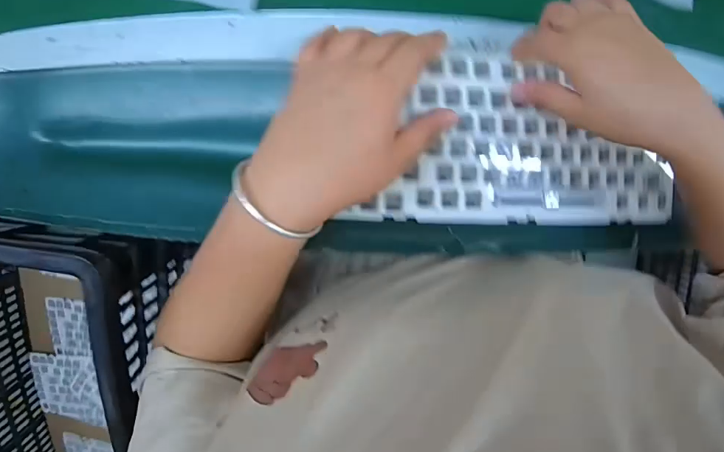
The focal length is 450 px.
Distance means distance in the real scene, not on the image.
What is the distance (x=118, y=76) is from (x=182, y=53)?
62mm

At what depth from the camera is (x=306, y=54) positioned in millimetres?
275

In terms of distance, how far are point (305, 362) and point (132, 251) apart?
0.224 meters

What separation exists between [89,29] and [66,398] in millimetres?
700

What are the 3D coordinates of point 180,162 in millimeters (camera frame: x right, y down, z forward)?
(-144, -49, 338)

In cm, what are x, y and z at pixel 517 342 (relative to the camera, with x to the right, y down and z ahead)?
(8.4, 6.4, 22.7)

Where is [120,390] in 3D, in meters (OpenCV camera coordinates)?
(-0.194, 0.147, 0.324)

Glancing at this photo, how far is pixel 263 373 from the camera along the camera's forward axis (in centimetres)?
26.6

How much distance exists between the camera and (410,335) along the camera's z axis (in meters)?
0.251

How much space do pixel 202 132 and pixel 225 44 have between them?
7.2cm

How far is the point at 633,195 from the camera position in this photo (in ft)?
1.115

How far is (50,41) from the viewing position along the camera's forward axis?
31.7 cm

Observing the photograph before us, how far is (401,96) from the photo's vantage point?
10.06 inches

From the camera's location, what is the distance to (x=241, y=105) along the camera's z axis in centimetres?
32.6

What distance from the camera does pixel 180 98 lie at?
325 mm

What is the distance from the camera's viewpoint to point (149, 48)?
31.9 cm

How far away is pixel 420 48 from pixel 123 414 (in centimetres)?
36.9
